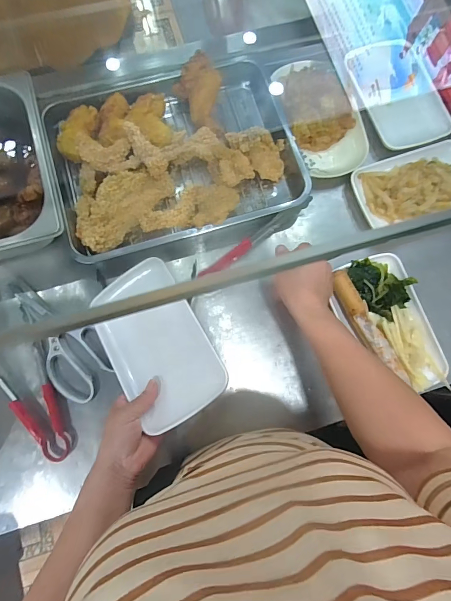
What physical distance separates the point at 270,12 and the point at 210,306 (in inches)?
24.26

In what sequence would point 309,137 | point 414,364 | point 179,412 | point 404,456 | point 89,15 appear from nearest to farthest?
1. point 404,456
2. point 179,412
3. point 414,364
4. point 309,137
5. point 89,15

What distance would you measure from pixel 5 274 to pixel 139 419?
33.4cm

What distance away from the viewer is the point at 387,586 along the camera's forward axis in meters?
0.17

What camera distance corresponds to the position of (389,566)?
0.18m

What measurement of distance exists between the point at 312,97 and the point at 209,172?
0.768 feet

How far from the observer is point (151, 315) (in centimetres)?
48.4

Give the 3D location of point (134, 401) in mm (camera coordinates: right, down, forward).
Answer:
(-117, 129, 457)

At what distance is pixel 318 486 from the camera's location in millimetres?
240

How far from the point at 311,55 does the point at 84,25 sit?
0.44 m

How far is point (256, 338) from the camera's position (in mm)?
563

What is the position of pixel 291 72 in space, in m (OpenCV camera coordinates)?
(0.119, -0.410, 0.643)

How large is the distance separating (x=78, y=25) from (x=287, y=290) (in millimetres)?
636

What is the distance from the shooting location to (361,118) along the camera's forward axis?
626 millimetres

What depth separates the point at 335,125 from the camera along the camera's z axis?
608 mm

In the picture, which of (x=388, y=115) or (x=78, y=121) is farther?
(x=388, y=115)

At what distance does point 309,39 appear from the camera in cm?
72.6

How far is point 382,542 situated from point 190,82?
2.113 ft

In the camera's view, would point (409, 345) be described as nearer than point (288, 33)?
Yes

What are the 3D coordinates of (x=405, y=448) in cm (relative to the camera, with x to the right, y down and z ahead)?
(16.5, 13.6, 32.8)

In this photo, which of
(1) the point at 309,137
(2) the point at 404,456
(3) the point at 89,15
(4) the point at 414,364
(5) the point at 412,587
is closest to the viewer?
(5) the point at 412,587

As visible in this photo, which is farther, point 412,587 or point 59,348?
point 59,348

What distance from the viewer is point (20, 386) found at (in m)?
0.54
